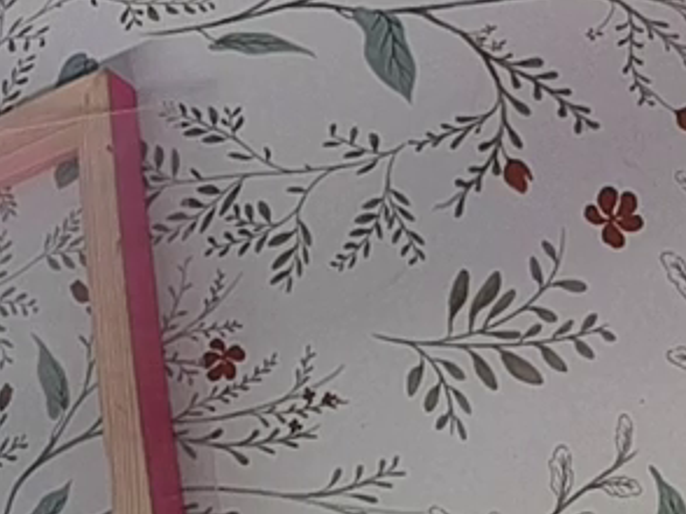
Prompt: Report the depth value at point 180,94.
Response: Depth: 27.9 cm.

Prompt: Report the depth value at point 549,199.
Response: Depth: 22.7 cm.

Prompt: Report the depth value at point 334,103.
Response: Depth: 25.7 cm.

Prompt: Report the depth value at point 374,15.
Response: Depth: 26.1 cm.

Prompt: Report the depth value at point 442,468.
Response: Depth: 21.8 cm.

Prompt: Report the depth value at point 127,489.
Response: Depth: 23.6 cm.

